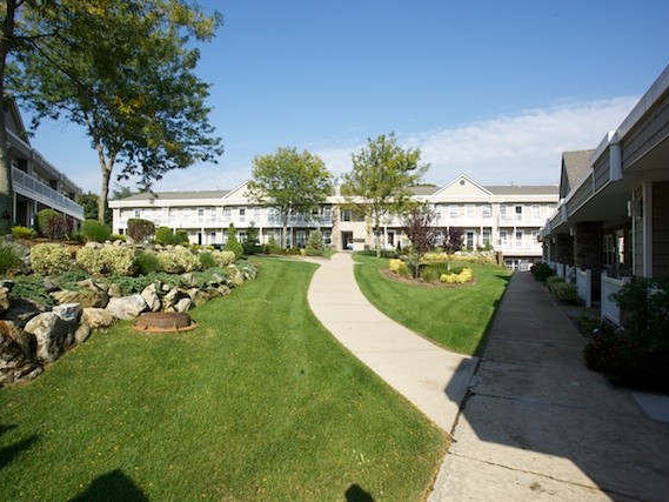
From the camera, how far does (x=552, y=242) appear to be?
2699 centimetres

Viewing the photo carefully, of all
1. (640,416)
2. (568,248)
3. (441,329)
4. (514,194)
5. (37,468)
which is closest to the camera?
(37,468)

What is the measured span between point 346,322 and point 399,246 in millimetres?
30916

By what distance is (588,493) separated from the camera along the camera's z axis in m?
3.62

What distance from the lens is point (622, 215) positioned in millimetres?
13634

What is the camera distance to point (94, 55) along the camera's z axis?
12003mm

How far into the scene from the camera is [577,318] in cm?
1125

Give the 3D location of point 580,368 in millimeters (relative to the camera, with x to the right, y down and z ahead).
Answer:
(4218, 2022, 7075)

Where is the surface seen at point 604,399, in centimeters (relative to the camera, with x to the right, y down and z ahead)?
(377, 207, 576)

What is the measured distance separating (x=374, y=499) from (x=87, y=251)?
7.75 m

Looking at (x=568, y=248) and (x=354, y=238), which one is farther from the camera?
(x=354, y=238)

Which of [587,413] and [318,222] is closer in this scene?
[587,413]

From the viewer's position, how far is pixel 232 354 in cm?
625

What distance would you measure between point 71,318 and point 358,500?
484cm

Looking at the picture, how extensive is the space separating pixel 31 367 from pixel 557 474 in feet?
19.5

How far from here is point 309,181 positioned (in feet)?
124

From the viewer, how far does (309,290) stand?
45.6 feet

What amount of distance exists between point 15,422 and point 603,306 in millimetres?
11807

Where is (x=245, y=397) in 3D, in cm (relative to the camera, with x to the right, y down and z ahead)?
(-111, 183, 500)

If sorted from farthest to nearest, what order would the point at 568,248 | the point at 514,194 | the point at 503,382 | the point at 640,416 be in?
the point at 514,194, the point at 568,248, the point at 503,382, the point at 640,416

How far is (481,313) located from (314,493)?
9.64 m

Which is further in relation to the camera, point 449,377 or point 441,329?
point 441,329

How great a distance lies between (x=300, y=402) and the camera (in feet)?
16.7
